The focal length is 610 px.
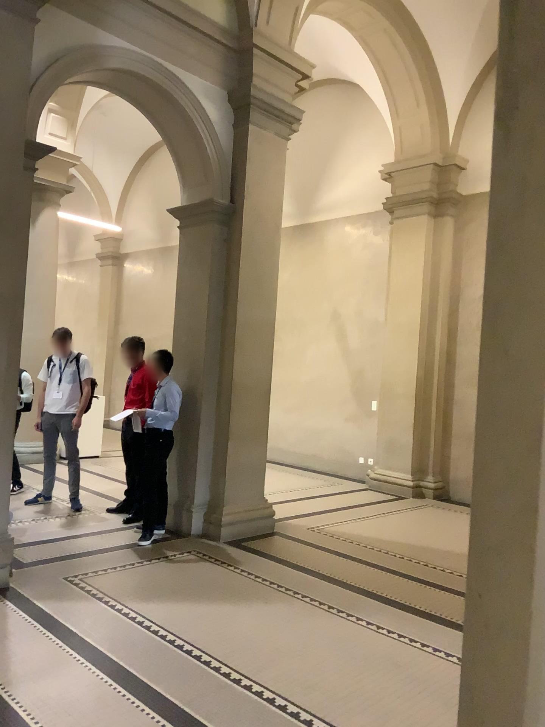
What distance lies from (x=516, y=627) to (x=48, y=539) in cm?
460

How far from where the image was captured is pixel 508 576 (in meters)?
1.16

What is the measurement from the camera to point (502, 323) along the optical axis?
1207 millimetres

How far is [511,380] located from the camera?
1180 millimetres

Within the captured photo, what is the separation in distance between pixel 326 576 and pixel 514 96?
164 inches

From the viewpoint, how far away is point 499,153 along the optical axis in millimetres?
1239

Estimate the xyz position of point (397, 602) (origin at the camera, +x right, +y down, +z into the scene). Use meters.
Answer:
(0.88, 1.72, 4.25)

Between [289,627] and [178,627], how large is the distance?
0.68 metres

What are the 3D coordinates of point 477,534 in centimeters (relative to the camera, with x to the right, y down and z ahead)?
(42, 36, 123)

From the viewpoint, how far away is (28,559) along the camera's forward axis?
4.57 m

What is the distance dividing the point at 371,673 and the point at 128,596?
5.55ft

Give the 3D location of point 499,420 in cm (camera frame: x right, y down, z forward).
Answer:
(45, 13, 120)

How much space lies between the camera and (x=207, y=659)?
3.27 m

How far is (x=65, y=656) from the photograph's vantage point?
10.5ft

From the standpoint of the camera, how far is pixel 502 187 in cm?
123

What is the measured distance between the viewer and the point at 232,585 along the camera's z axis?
14.5ft
